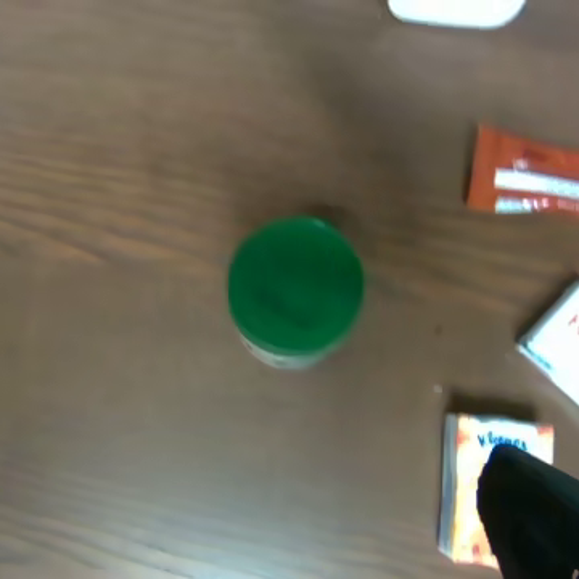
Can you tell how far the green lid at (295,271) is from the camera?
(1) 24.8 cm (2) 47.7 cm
1
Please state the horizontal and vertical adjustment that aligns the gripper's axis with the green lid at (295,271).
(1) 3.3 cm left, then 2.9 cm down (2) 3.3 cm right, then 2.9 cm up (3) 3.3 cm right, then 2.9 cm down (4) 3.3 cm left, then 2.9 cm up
3
